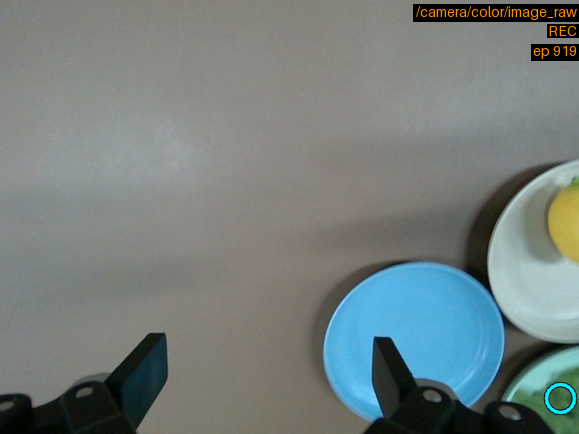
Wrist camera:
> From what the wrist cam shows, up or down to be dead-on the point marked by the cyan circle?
Down.
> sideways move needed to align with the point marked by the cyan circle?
32.3 cm right.
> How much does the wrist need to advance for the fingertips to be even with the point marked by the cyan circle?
~23.0 cm.
